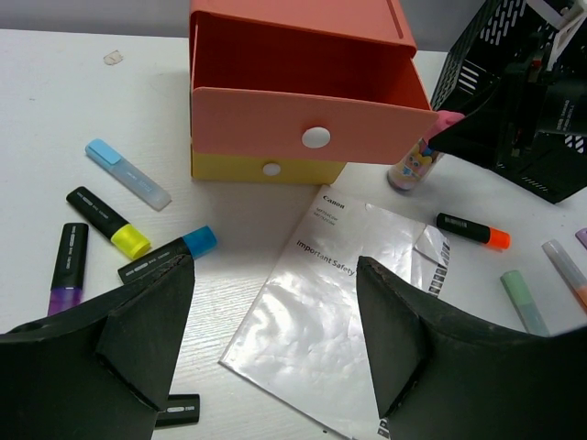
Q: To get to the pink cap at pixel (447, 118) in this view, which way must the booklet slide, left or right?
A: right
Q: Moving the drawer box at pixel (286, 69) toward the pink cap at pixel (447, 118): is that a move to the left or to the right in this view?
A: right
Q: To head to the booklet, should the pink cap at pixel (447, 118) move down or up in the image?
A: down
Q: The booklet is the goal: which vertical direction on screen gets the drawer box at pixel (286, 69) there?
A: down
